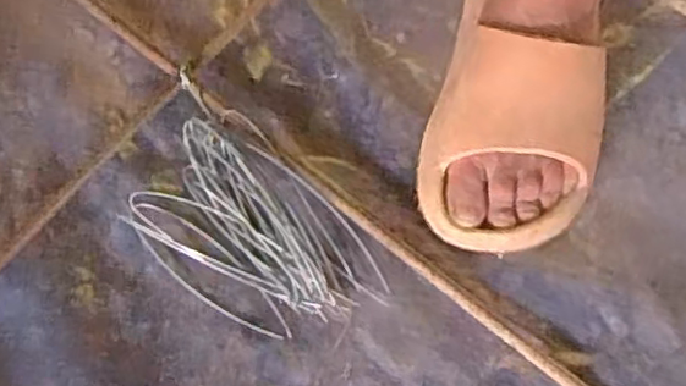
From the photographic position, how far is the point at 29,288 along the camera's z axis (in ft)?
1.74

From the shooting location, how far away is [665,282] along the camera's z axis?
22.38 inches

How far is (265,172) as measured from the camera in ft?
1.86

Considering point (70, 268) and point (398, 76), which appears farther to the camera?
point (398, 76)

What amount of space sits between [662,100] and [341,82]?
0.25 meters

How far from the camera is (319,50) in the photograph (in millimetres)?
633

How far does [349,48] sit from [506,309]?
0.24 meters

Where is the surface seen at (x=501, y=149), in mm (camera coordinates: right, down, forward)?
(109, -30, 549)

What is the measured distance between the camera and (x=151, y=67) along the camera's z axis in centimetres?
60.9

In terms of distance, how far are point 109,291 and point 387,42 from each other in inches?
11.78

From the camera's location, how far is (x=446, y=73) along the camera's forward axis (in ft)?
2.05

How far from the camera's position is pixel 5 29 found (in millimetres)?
621

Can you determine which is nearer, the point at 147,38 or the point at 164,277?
the point at 164,277

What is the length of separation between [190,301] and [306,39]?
0.789 ft

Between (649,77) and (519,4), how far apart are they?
0.15 meters

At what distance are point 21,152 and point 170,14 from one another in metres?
0.17

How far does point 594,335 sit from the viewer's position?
1.805ft

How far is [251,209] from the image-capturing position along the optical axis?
56.4 cm

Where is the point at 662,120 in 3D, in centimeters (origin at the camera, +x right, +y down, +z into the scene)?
(24.3, -5.5, 62.5)

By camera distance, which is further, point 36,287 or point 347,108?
point 347,108

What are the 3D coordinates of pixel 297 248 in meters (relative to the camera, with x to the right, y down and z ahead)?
(-0.034, 0.041, 0.552)
